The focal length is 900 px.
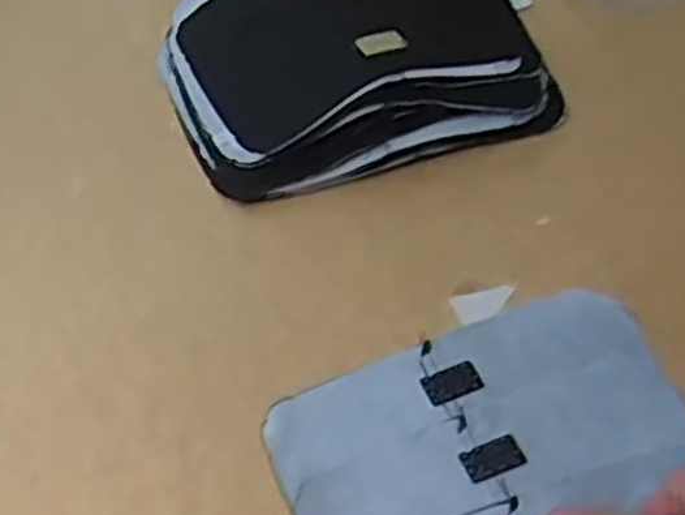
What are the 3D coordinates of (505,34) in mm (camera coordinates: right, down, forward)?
(98, -136, 576)

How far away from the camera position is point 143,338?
46.0 cm

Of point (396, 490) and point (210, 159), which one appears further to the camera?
point (210, 159)

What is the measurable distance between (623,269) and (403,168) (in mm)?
131

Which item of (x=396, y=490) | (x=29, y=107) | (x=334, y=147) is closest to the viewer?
(x=396, y=490)

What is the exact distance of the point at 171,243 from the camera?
1.626 ft

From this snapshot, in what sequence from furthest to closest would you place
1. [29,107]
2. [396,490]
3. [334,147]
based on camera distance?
[29,107] → [334,147] → [396,490]

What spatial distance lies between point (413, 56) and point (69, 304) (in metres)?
0.24

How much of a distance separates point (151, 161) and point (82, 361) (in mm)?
140

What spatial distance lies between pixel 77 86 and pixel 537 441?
0.37 metres

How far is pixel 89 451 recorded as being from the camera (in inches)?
16.53

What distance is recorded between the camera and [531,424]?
1.441 ft

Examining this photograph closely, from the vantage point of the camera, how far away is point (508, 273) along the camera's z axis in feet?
1.64

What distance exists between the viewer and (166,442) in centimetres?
42.7

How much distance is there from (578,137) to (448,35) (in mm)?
98

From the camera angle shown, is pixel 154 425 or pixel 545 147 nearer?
pixel 154 425

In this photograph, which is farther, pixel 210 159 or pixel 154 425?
pixel 210 159

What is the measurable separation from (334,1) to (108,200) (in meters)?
0.18

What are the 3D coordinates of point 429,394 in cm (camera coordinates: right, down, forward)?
(4.2, 6.8, 44.6)

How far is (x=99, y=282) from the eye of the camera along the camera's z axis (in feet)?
1.59

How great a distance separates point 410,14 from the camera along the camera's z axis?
1.822 ft

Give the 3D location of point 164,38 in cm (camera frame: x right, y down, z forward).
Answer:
(-11.6, -14.0, 58.2)

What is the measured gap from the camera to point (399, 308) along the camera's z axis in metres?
0.48
